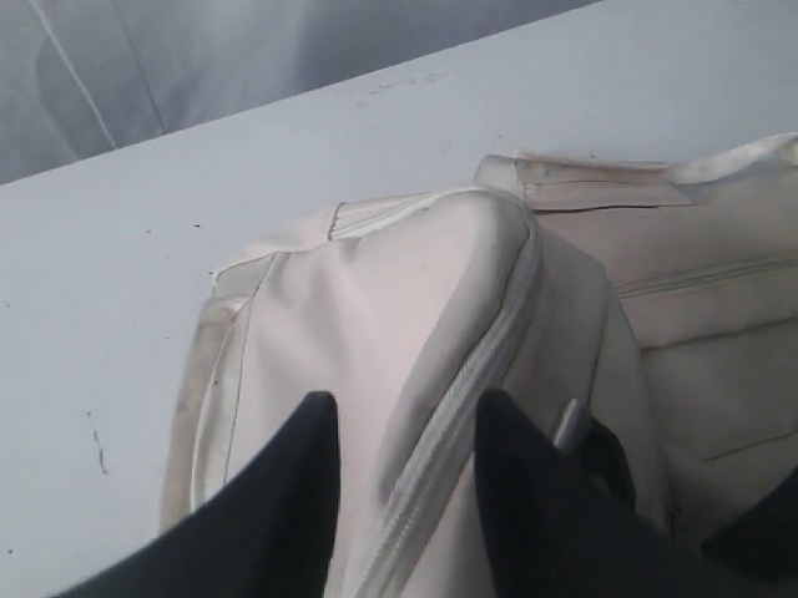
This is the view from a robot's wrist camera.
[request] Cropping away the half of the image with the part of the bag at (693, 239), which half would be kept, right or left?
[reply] left
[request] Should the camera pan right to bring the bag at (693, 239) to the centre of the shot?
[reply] yes
